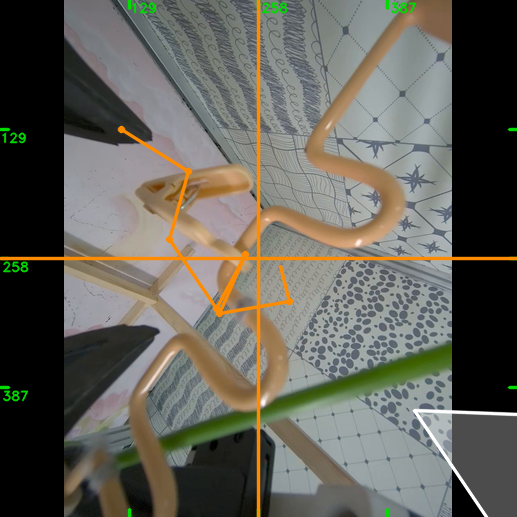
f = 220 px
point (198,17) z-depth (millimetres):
261
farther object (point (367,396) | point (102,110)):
point (367,396)
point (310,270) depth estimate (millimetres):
700
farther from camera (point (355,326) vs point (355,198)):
point (355,326)
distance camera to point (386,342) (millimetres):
552
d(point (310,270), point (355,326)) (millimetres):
197
